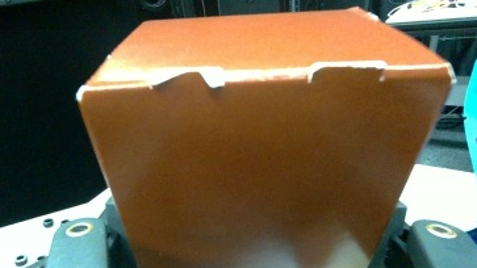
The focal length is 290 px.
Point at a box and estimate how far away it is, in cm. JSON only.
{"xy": [260, 171], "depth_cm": 5.5}
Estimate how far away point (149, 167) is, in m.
0.06
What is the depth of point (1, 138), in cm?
95.0
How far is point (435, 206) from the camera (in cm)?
38.1
